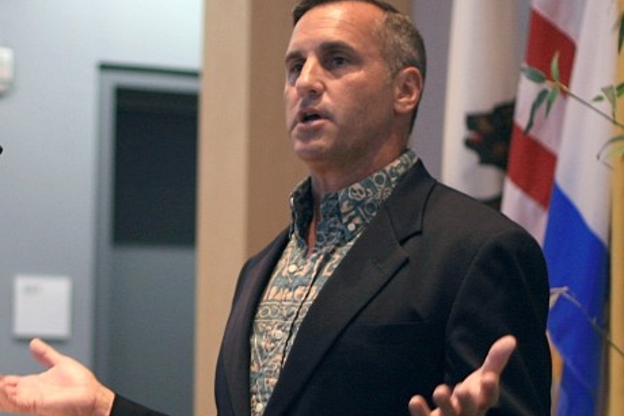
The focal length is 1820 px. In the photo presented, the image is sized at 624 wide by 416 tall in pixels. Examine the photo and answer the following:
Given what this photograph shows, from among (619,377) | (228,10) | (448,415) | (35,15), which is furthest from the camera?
(35,15)

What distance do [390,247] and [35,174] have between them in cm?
380

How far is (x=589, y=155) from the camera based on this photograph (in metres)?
3.42

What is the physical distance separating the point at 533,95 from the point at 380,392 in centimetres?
141

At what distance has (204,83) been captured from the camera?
4.35 m

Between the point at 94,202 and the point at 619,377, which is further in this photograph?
the point at 94,202

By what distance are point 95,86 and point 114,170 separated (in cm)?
41

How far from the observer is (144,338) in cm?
640

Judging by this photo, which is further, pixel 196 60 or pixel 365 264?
pixel 196 60

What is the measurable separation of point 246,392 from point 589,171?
48.1 inches

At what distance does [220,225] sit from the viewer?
4.24 metres

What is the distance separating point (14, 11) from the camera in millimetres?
6010

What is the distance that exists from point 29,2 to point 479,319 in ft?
13.3

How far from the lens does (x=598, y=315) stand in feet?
10.9

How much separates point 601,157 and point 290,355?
1209mm

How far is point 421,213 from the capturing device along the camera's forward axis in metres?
2.40

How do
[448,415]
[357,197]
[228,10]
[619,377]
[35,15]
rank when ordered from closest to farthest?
[448,415] < [357,197] < [619,377] < [228,10] < [35,15]

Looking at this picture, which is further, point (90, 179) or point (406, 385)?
point (90, 179)

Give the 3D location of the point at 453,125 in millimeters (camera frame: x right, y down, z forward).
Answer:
(290, -170, 3768)

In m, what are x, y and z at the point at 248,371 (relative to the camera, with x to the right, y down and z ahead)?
(-0.08, 0.22, 2.42)

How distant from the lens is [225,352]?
8.06 ft

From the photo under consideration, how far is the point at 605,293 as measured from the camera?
336 centimetres

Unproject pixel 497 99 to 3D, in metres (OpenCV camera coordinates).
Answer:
(0.38, -0.22, 3.77)
